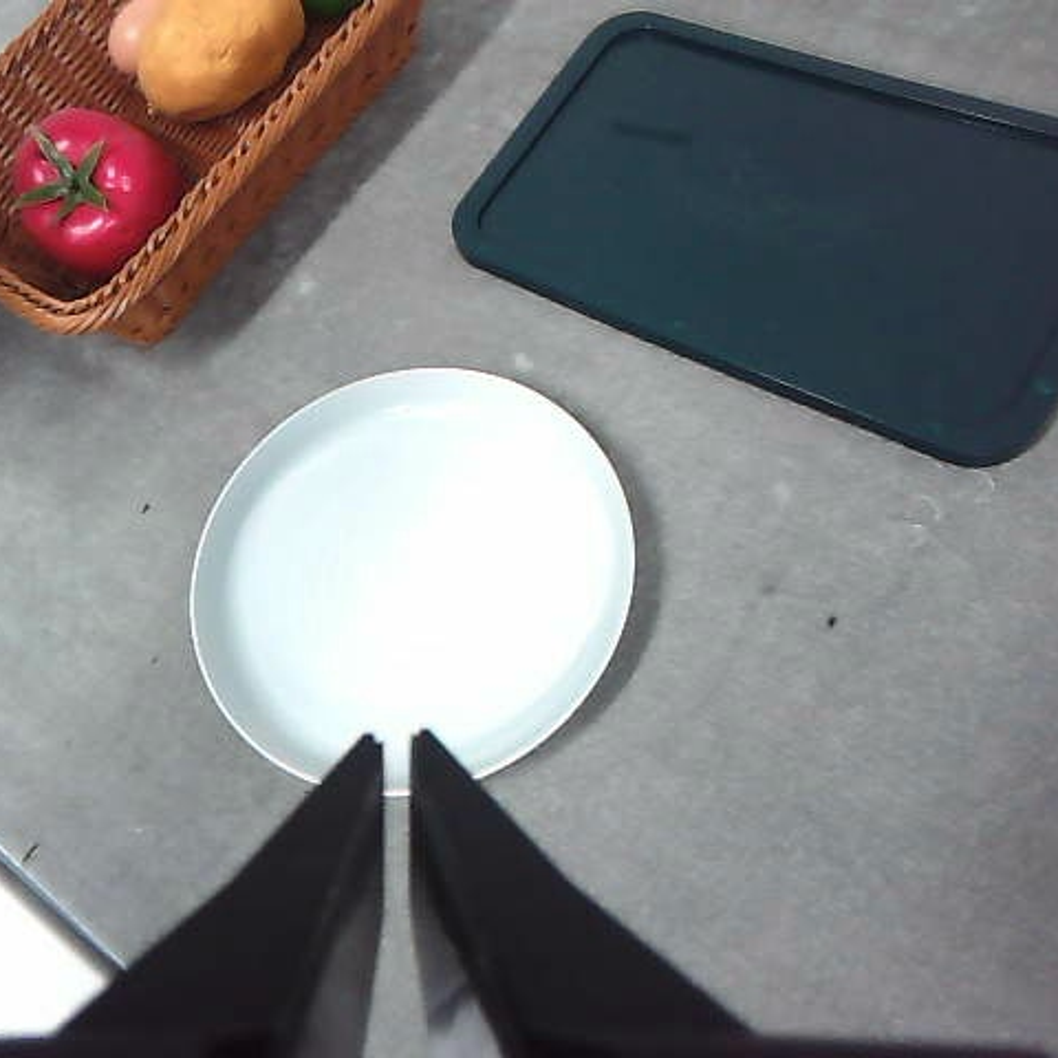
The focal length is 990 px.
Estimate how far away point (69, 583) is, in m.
0.47
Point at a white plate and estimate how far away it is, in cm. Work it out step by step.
Pixel: (415, 560)
Edge pixels: (192, 580), (631, 580)
Apparent size = 631 - 192 = 439 px
Actual size ≈ 18.4 cm
Depth = focal length · actual size / apparent size = 990 · 18.4 / 439 = 41.5 cm
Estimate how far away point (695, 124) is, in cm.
47.2
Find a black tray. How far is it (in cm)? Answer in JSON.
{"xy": [847, 236], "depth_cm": 42.4}
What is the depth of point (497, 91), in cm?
52.0
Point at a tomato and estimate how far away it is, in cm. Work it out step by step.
Pixel: (98, 181)
Edge pixels: (38, 242), (136, 131)
Apparent size = √((136 - 38)² + (242 - 131)²) = 148 px
Actual size ≈ 7.4 cm
Depth = focal length · actual size / apparent size = 990 · 7.4 / 148 = 49.5 cm
